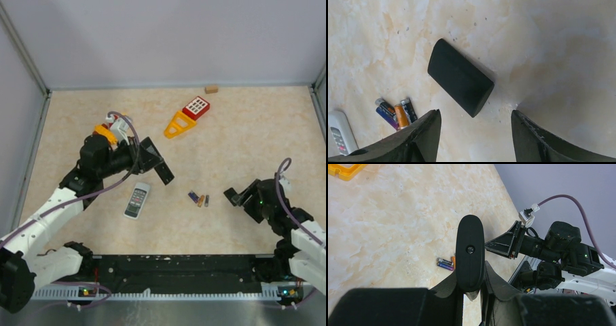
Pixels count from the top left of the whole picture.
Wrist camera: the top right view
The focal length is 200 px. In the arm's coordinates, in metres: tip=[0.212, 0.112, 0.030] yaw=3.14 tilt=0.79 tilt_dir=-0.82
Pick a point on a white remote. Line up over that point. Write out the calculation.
White remote: at (341, 131)
Where the gripper would land: (485, 106)
Gap right in the image ~ -0.288 m
Gap up in the image ~ -0.116 m
Image right, in the arm's axes = (cos(yaw), sin(yaw)) = (cos(3.14), sin(3.14)) = (-1.000, 0.002)
Image up, in the arm's axes = (-sin(yaw), cos(yaw)) = (-0.002, -1.000)
Move = gap right * image right + gap up * image up = -0.288 * (-1.000, 0.002) + (-0.116) * (-0.002, -1.000) = (0.288, 0.115) m
New position = tip + move = (0.212, 0.112) + (0.288, 0.115) = (0.500, 0.227) m
Distance to move = sqrt(0.288**2 + 0.115**2) = 0.310 m
Lined up before moving (within 0.02 m)? 0.310 >= 0.02, so no
